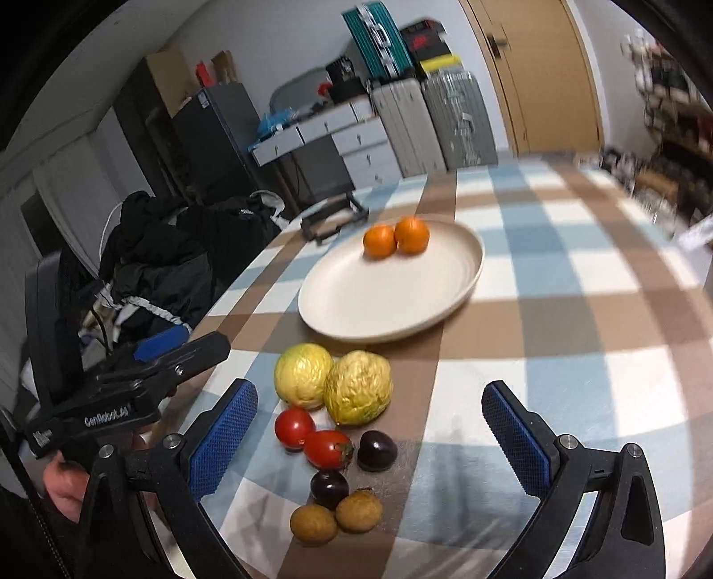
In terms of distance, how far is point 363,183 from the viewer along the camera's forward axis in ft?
5.711

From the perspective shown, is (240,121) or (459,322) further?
(240,121)

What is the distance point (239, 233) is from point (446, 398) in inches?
31.89

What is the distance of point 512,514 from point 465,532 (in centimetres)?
2.7

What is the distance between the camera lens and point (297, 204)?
216.0 centimetres

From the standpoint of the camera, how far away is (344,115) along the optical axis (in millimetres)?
1416

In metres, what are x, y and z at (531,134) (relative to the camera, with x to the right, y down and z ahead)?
(1.275, -1.369, 1.549)

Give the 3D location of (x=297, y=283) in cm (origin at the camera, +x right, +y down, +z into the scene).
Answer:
(-10.0, -3.5, 37.0)

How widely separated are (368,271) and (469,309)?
0.443 feet

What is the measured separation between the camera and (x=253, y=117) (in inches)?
68.51

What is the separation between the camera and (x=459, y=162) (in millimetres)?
1468

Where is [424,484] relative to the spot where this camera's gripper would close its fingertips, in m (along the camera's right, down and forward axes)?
(0.031, 0.067, 0.005)

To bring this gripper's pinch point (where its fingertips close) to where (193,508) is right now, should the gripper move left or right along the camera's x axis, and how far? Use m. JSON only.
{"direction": "left", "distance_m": 0.043}

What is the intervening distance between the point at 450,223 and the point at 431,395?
19.8 cm

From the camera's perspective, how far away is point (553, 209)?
286 mm

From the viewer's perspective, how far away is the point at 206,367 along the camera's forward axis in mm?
138

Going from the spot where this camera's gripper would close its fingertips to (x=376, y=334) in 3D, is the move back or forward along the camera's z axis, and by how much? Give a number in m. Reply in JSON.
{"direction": "forward", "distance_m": 0.074}

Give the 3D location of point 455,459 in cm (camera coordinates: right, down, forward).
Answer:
(5.1, 9.0, 13.9)

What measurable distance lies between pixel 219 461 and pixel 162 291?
73.3cm

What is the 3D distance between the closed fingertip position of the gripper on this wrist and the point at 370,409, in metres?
0.040

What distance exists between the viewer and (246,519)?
0.143 m

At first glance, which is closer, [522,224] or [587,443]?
[587,443]

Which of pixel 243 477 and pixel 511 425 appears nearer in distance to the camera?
pixel 511 425

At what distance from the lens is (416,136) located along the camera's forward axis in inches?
55.95

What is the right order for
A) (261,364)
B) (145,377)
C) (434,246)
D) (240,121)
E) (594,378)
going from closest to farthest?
(145,377) < (594,378) < (261,364) < (434,246) < (240,121)

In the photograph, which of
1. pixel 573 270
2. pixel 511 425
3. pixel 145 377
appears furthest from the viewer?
pixel 573 270

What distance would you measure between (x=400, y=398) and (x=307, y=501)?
10.0cm
